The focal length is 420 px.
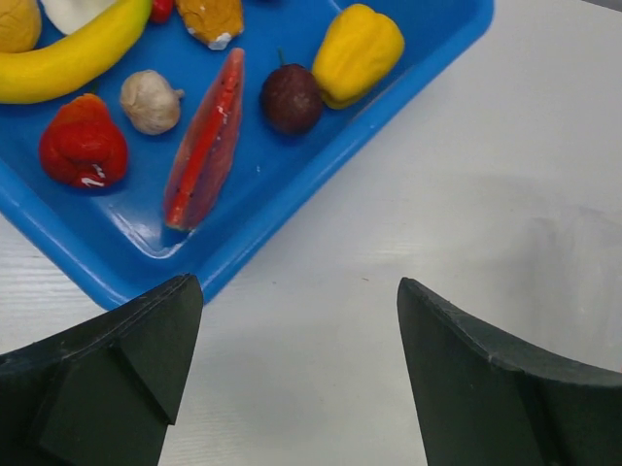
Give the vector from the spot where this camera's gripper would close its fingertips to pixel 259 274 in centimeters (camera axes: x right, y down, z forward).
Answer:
(-4.1, 1.8, 22.3)

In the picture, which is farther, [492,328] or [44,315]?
[44,315]

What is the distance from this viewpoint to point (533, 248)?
48.8 centimetres

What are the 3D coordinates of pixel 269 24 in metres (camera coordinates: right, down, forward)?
(-0.041, -0.206, 0.417)

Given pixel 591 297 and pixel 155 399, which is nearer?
pixel 155 399

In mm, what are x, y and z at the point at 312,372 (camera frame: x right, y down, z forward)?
(1, 124, 373)

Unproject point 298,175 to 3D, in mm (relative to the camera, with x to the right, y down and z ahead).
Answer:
(-8, -36, 267)

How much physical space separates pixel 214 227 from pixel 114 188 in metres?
0.085

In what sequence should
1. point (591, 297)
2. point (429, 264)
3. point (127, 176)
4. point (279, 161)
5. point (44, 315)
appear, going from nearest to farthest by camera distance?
point (44, 315) < point (127, 176) < point (279, 161) < point (429, 264) < point (591, 297)

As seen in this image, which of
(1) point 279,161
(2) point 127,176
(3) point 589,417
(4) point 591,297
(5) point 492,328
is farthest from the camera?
(4) point 591,297

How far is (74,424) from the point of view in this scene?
0.073 metres

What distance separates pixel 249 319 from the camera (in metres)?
0.363

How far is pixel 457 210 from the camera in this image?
46.0 centimetres

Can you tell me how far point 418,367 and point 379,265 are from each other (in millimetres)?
299

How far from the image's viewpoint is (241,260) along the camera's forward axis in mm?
244

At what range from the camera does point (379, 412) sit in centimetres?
38.8

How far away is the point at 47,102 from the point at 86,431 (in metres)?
0.334

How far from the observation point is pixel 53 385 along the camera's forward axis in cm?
6.7

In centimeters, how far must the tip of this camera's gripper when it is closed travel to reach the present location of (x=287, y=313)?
23.3

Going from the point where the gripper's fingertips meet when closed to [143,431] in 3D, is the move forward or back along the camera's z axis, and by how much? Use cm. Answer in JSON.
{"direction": "back", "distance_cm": 4.8}

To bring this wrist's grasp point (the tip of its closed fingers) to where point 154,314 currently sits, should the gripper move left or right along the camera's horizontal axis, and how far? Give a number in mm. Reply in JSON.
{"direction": "left", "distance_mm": 35}

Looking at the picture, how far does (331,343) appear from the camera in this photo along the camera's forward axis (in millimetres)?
384

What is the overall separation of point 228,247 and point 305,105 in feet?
0.554

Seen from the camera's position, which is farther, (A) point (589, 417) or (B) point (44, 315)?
(B) point (44, 315)

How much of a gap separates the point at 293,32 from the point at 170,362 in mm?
389

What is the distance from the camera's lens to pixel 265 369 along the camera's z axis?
360 mm

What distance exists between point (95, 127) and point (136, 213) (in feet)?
0.249
